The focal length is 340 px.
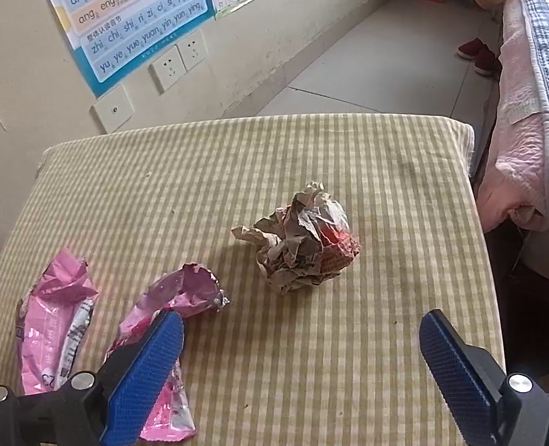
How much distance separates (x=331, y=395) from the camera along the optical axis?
0.650ft

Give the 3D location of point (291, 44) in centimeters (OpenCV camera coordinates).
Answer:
(5.4, -66.1, 111.3)

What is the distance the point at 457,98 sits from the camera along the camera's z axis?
1.02 meters

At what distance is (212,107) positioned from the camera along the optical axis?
0.93 meters

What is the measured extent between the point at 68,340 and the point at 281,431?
0.571ft

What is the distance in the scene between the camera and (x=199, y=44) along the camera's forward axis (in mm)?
777

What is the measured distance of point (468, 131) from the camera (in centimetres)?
33.9

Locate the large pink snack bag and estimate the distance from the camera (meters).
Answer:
(53, 322), 0.218 meters

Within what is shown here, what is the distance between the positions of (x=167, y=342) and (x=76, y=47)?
666mm

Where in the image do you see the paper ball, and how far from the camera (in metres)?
(308,245), 0.209 metres

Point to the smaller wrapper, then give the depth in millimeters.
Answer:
[175,300], 215 millimeters

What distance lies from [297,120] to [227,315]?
8.68 inches

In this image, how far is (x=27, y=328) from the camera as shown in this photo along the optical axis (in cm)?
20.1

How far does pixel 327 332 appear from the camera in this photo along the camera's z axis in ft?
0.74

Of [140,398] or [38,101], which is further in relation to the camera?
[38,101]

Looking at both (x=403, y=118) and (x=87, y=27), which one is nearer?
(x=403, y=118)

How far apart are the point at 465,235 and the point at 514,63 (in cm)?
44.3

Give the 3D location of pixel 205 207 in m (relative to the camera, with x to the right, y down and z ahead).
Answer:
(-0.065, -0.015, 0.308)

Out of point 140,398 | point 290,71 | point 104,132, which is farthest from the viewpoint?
point 290,71

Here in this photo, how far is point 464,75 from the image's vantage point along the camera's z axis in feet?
3.60
